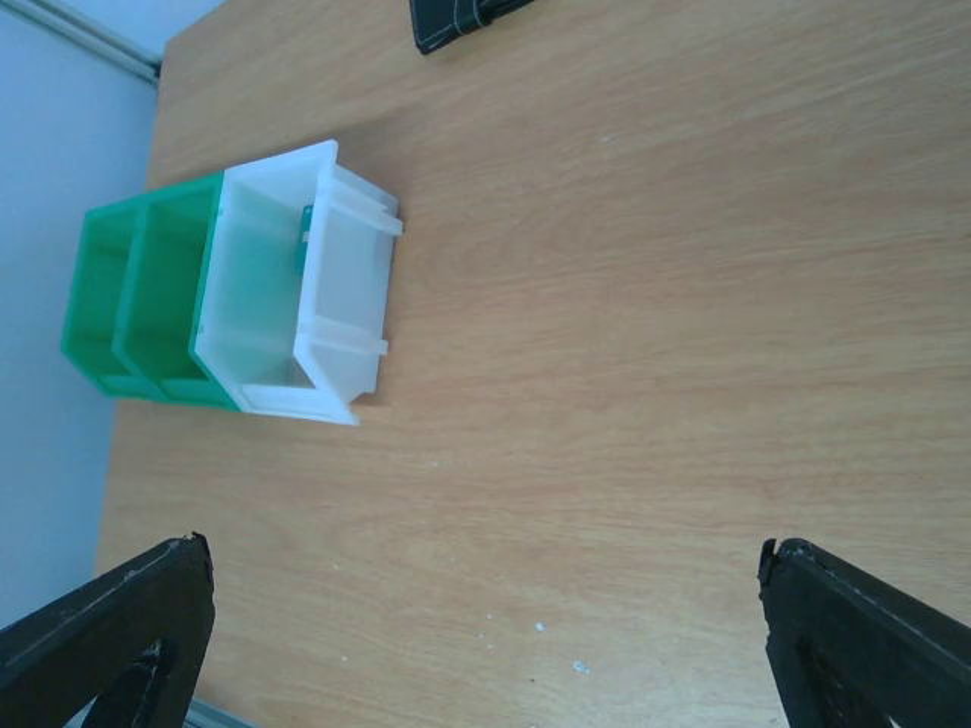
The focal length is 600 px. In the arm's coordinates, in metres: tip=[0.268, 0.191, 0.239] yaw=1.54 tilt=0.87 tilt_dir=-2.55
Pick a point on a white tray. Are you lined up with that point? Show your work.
White tray: pixel (342, 304)
Spot straight below the gripper: (765, 519)
Offset right in the image ≈ -0.235 m
Offset up in the image ≈ 0.134 m
Image right, in the arm's axes = (cos(yaw), sin(yaw)) = (cos(1.54), sin(1.54)) = (0.031, 1.000)
Image up, in the arm's axes = (-sin(yaw), cos(yaw)) = (-1.000, 0.031)
Move = offset right × image right + offset up × image up = -0.235 × (0.031, 1.000) + 0.134 × (-1.000, 0.031) = (-0.141, -0.231) m
Goal = tip + move = (0.268, 0.191) + (-0.141, -0.231) = (0.127, -0.040) m
Length of the move = √((-0.141)² + (-0.231)²) = 0.271 m
Lined up (within 0.02 m)? 0.271 ≥ 0.02, so no
